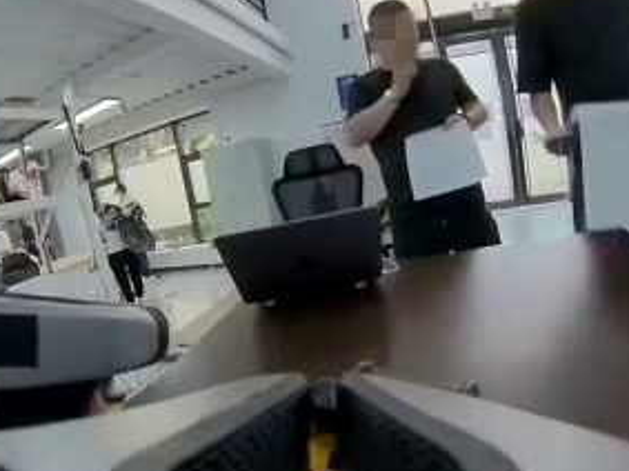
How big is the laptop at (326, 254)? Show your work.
True size ≈ 28.3 cm
Edges: (232, 275), (380, 243)
Apparent size = √((380 − 232)² + (275 − 243)²) = 151 px
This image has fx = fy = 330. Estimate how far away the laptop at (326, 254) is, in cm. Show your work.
Distance from the camera = focal length × true size / apparent size = 330 × 28.3 / 151 = 61.8 cm
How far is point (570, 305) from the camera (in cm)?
47.4
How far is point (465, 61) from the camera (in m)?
3.839
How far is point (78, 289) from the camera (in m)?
1.334
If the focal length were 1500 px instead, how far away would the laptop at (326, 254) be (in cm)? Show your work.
Distance from the camera = focal length × true size / apparent size = 1500 × 28.3 / 151 = 281.1 cm
